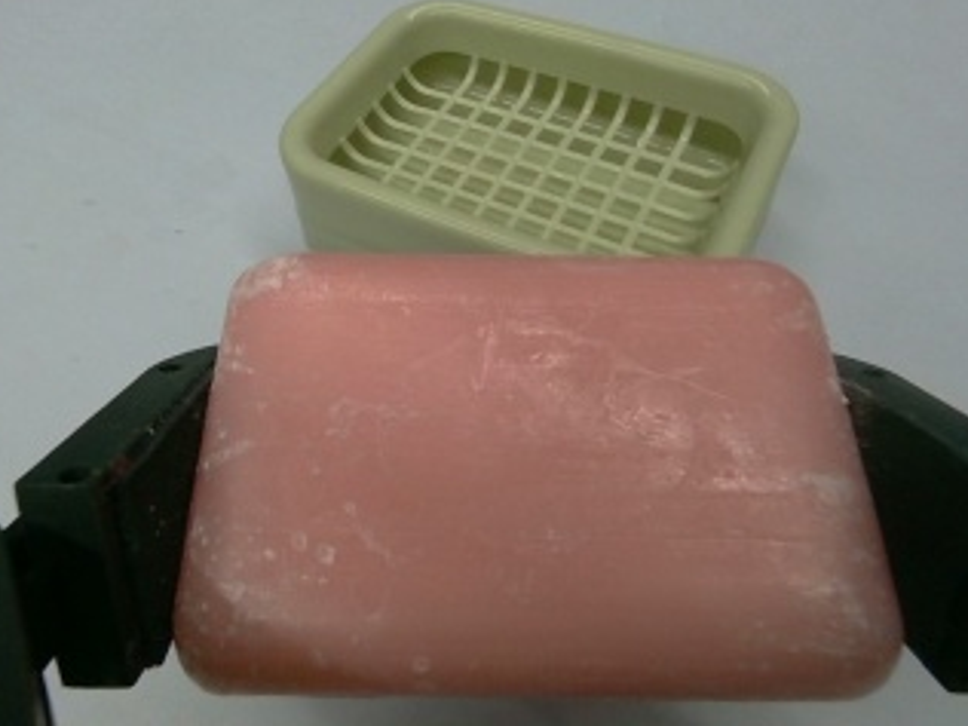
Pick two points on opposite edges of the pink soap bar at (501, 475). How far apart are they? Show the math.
Real size ≈ 7.0 cm
Edge pixels: (199, 471), (864, 481)
Apparent size = sqrt((864 - 199)^2 + (481 - 471)^2) = 665 px
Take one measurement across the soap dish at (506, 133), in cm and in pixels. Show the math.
Real size ≈ 12.9 cm
Edge pixels: (289, 123), (795, 132)
Apparent size = sqrt((795 - 289)^2 + (132 - 123)^2) = 506 px
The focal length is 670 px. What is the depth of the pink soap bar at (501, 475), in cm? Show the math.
Distance from the camera = focal length * real size / apparent size = 670 * 7.0 / 665 = 7.1 cm
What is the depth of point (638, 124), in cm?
19.3
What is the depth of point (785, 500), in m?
0.07
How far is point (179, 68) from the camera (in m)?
0.25
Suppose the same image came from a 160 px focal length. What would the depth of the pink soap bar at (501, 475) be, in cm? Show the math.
Distance from the camera = focal length * real size / apparent size = 160 * 7.0 / 665 = 1.7 cm
